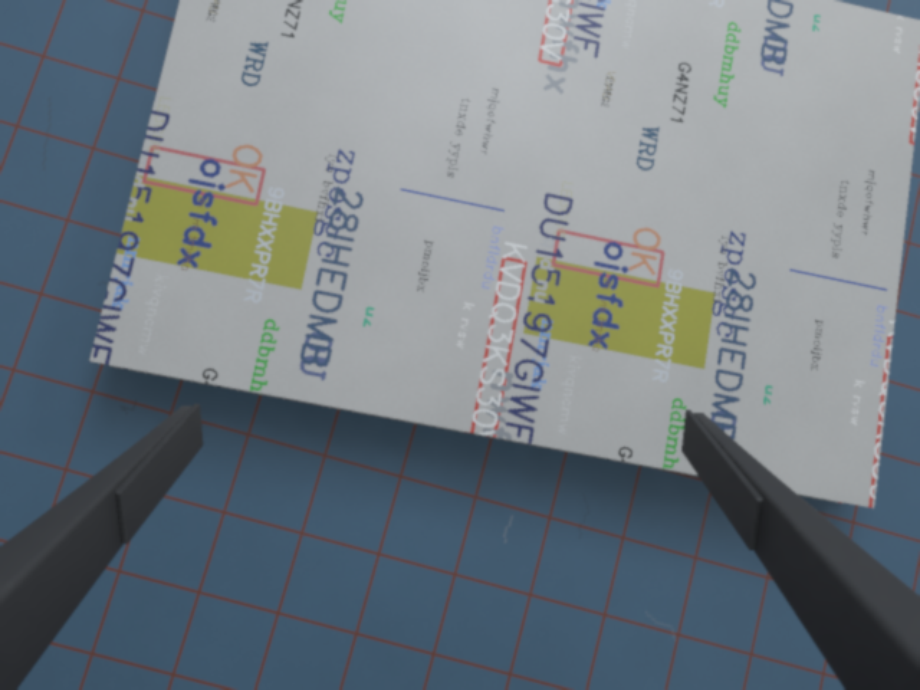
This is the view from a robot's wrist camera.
| the surface at (347, 276) distance (gripper tips) | 66 millimetres |
| offset from gripper axis to the surface at (299, 588) | left: 39 millimetres; down: 62 millimetres |
| viewer distance to the book | 205 millimetres |
| left/right shift for the book | right: 24 millimetres |
| camera-to-surface at (427, 289) distance | 201 millimetres |
| axial distance tip to the surface at (299, 588) | 38 millimetres |
